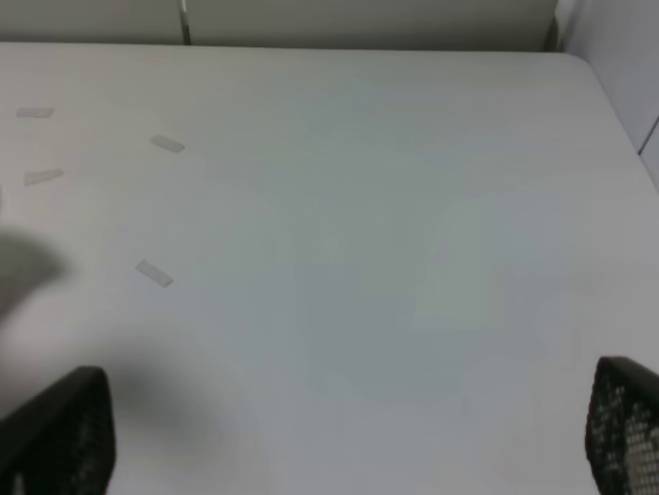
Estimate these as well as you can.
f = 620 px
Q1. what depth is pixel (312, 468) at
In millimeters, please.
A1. Around 365mm.

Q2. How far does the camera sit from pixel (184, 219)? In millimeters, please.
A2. Close to 479mm.

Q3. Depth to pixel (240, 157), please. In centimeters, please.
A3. It's 53.3cm away.

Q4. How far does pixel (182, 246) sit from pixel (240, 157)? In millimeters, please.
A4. Just about 113mm.

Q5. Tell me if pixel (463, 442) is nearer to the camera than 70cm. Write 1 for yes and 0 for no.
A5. 1

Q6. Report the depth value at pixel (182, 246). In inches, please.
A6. 18.0in or so.

